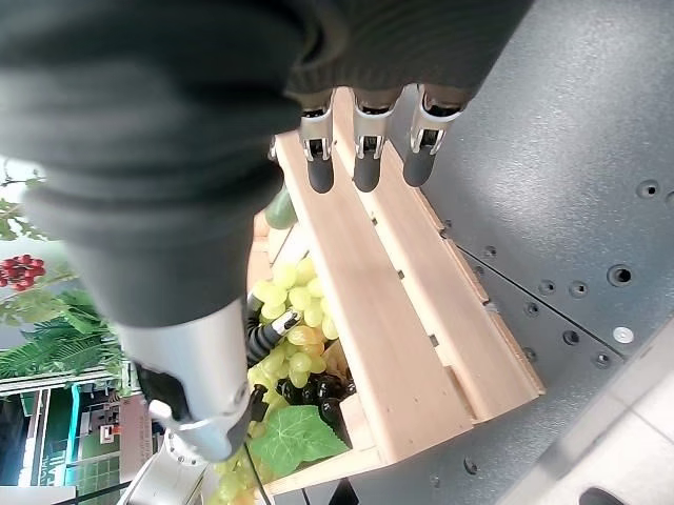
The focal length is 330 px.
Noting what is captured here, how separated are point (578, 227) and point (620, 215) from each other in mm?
22

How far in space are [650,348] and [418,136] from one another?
178mm

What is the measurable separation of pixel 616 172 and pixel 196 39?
246mm

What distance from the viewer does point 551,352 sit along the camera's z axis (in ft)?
0.73

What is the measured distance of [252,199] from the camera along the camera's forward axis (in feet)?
0.20

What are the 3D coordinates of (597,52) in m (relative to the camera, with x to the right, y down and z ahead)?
(0.171, -0.135, 0.207)

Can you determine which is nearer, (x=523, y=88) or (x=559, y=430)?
(x=559, y=430)

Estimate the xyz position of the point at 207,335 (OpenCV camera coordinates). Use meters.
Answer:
(-0.024, 0.014, 0.071)

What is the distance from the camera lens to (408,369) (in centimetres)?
18.3

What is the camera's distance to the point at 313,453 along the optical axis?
253mm

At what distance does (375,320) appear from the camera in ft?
0.64

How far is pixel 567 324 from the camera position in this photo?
0.710ft

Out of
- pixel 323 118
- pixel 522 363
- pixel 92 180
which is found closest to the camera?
pixel 92 180

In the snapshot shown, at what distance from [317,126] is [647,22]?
0.21 m

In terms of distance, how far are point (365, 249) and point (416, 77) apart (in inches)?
6.13

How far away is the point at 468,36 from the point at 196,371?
92 mm

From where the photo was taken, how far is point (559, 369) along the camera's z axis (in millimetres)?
219

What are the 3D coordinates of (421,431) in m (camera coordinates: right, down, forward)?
(0.048, 0.079, 0.162)

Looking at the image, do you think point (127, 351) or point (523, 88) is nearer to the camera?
point (127, 351)

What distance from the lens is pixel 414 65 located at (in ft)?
0.24

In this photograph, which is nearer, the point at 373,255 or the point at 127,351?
the point at 127,351

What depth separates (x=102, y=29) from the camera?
39 mm

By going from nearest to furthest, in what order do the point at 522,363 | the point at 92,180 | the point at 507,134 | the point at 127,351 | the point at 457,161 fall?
the point at 92,180 → the point at 127,351 → the point at 522,363 → the point at 507,134 → the point at 457,161
